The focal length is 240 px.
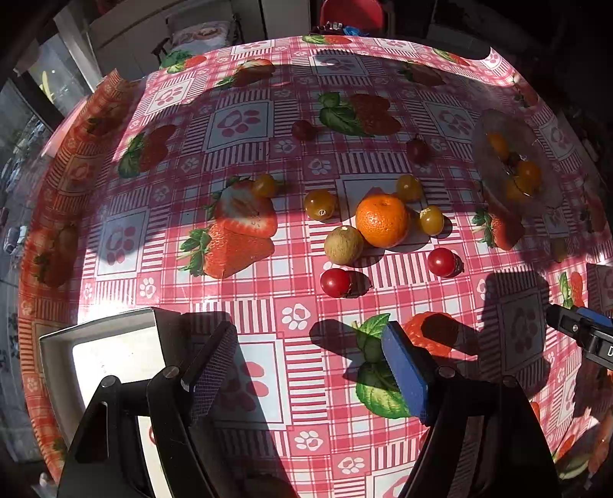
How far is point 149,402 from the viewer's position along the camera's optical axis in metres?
0.053

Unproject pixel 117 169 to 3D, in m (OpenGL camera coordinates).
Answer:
(-0.245, 0.118, -0.211)

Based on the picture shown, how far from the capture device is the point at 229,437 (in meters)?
0.135

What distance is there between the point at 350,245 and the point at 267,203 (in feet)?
0.260

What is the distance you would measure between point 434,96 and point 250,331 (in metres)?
0.348

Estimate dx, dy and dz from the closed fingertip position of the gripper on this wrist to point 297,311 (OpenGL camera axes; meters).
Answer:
(-0.008, 0.000, -0.031)

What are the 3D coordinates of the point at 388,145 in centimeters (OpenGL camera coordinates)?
(7.7, 11.1, -19.9)

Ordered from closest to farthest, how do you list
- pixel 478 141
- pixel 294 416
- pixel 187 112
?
pixel 294 416
pixel 478 141
pixel 187 112

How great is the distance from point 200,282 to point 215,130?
164mm

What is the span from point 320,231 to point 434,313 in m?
0.108

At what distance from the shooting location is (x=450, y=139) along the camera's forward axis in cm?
20.3

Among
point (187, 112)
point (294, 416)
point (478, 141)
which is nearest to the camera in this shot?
point (294, 416)

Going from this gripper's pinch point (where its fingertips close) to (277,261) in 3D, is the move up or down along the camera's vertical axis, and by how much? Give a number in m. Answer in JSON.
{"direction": "up", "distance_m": 0.035}

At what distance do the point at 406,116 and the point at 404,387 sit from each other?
259mm

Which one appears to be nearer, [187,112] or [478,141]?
[478,141]

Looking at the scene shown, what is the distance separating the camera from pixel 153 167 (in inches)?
8.10

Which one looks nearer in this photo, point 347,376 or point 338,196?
point 347,376

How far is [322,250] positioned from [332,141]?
109mm

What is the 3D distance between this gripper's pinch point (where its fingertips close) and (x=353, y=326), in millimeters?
42

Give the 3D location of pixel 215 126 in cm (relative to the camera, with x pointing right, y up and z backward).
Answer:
(-10.2, 14.7, -21.5)

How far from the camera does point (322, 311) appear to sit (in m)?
0.161

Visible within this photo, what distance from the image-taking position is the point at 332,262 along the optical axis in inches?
6.25

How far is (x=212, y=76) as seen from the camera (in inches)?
9.90

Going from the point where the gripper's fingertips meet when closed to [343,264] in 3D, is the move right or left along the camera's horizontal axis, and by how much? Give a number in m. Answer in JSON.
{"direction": "right", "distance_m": 0.023}

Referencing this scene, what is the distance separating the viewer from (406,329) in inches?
6.09

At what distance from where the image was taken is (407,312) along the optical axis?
158mm
